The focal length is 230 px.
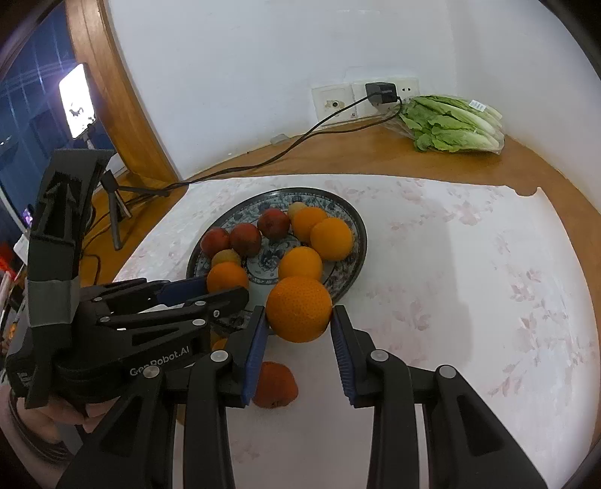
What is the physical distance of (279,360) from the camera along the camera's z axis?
156 millimetres

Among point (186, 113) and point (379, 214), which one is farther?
point (186, 113)

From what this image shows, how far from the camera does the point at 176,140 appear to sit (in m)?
0.39

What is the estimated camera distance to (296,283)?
0.371 ft

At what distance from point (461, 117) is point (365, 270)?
327 mm

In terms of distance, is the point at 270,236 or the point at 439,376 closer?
the point at 439,376

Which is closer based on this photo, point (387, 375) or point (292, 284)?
point (387, 375)

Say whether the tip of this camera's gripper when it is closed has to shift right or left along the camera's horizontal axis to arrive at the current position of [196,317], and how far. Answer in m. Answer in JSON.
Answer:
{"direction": "left", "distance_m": 0.061}

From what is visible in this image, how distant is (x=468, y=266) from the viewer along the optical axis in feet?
0.53

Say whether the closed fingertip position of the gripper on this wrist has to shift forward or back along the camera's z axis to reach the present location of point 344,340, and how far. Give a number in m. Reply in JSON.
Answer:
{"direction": "back", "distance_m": 0.041}

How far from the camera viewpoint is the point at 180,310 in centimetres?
11.7

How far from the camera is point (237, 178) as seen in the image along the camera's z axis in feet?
1.24

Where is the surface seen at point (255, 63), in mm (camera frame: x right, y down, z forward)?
(-86, -361, 328)

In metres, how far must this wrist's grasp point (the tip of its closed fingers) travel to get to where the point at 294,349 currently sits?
0.04

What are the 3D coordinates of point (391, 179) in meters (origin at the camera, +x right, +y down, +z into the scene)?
(0.112, -0.090, 0.265)

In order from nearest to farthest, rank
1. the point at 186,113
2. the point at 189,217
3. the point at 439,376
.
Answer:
1. the point at 439,376
2. the point at 189,217
3. the point at 186,113

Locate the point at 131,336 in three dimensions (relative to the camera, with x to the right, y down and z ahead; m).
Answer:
(-0.080, 0.039, 0.082)

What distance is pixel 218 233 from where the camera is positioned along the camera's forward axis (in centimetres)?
21.3

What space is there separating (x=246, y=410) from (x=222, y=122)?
47.4 centimetres

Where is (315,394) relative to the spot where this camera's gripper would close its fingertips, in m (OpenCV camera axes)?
(0.008, 0.057, 0.005)

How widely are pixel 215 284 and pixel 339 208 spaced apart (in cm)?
13.7

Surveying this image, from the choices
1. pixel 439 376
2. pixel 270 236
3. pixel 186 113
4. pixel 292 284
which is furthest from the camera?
pixel 186 113

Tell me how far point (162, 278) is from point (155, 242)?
9.1 cm

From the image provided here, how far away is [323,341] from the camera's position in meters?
0.16

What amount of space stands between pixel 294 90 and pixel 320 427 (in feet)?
1.68

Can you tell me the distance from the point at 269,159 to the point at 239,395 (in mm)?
400

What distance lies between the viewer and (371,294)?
6.86 inches
